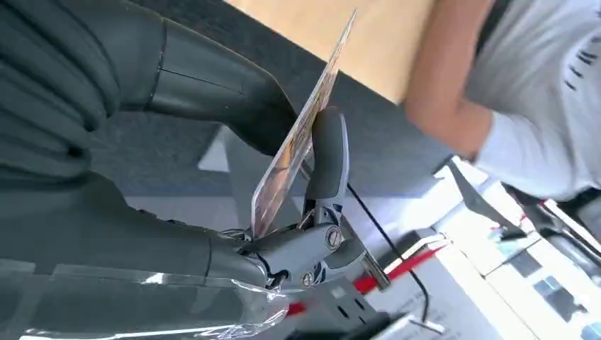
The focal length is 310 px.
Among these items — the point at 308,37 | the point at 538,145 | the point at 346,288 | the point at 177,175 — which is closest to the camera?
the point at 308,37

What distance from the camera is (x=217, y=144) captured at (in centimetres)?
145.0

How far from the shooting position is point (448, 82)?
1.560ft

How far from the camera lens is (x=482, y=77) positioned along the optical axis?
0.647 m

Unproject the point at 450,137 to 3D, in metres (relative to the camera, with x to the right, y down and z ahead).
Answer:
(0.259, -0.061, 0.530)

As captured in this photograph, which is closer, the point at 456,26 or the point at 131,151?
the point at 456,26

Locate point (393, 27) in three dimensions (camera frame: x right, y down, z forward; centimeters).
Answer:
(12.6, -19.6, 41.4)

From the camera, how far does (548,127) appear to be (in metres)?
0.541

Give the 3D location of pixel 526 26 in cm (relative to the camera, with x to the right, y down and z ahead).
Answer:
(44.2, -28.5, 59.4)

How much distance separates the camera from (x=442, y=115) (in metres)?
0.510

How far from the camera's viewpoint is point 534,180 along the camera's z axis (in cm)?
54.3

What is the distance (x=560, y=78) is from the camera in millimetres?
541

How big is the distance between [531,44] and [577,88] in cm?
11.9

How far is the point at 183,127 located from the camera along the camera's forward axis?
1316 millimetres

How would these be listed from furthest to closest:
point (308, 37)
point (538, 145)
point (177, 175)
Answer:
point (177, 175) > point (538, 145) > point (308, 37)

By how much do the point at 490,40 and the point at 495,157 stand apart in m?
0.277

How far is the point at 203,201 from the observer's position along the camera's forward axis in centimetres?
176.7

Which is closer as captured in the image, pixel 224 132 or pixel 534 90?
pixel 534 90

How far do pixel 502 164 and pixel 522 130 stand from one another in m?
0.068

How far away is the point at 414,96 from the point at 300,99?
103.9cm

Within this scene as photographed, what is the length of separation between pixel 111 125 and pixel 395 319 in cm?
125.4

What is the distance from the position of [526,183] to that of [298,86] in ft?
3.515

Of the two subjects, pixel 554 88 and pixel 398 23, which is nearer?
pixel 398 23
